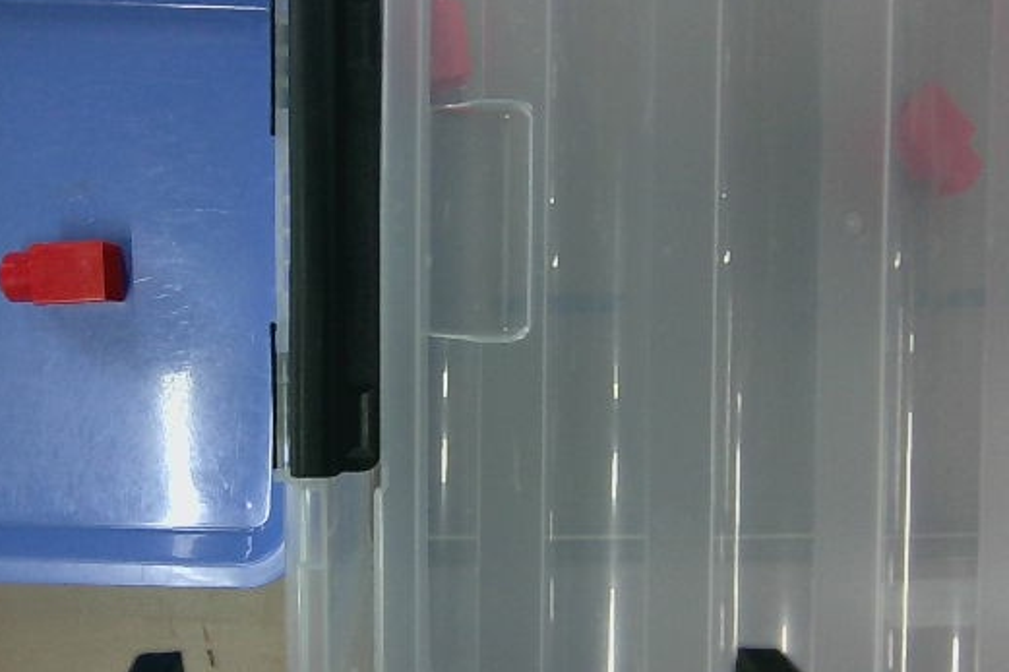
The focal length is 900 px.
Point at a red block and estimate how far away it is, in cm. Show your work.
Pixel: (62, 274)
Opposite edges: (62, 243), (62, 305)
Span in the image = 305 − 243 = 62 px
Real span ≈ 3.2 cm
Depth = focal length × real span / span in the image = 900 × 3.2 / 62 = 46.5 cm
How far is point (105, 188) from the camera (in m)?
0.48
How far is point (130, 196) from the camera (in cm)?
48.6
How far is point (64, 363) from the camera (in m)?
0.49
